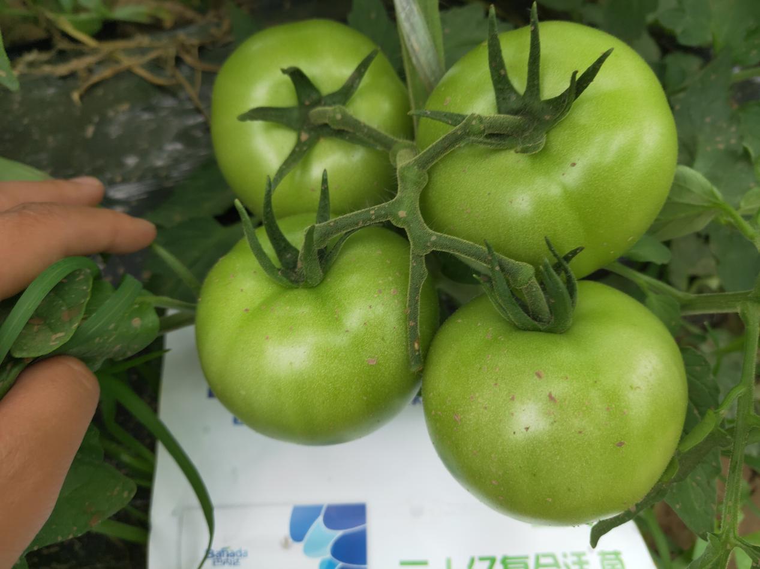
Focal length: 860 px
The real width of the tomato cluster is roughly 15 centimeters.
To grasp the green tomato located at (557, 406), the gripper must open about 8 centimeters.
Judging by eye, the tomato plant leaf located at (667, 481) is 27 centimeters from the camera.
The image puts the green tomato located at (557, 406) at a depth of 24 centimeters.
